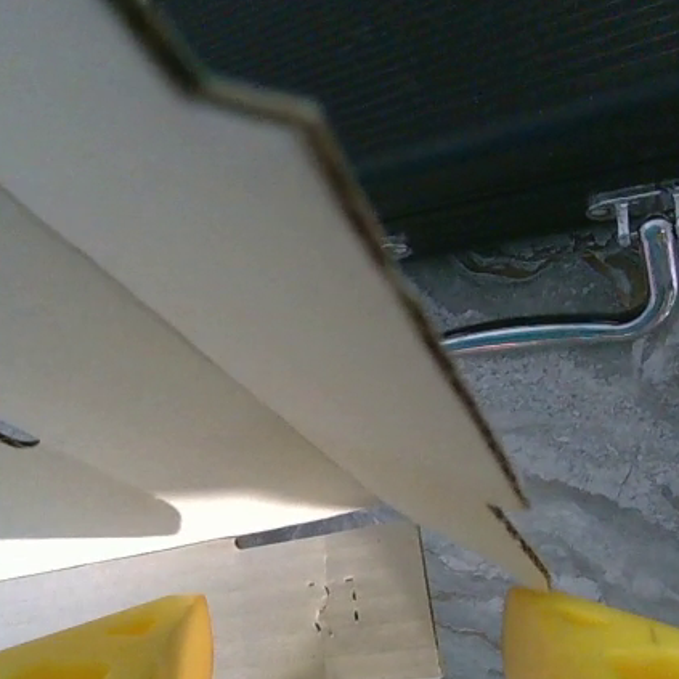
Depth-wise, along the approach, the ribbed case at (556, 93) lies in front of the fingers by 11.3 cm.
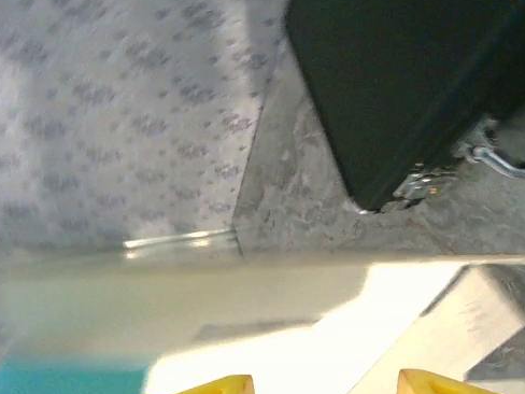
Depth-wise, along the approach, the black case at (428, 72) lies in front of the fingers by 16.9 cm.
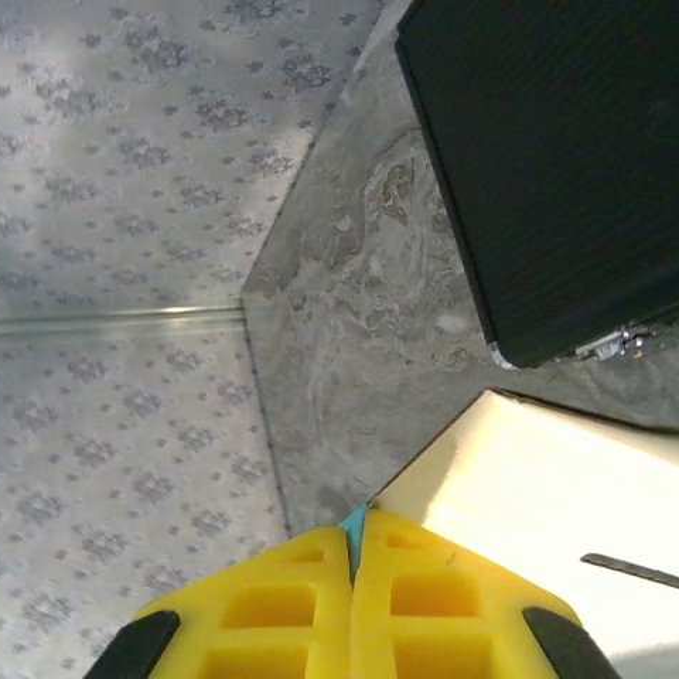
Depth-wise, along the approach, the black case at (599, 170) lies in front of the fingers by 13.8 cm.
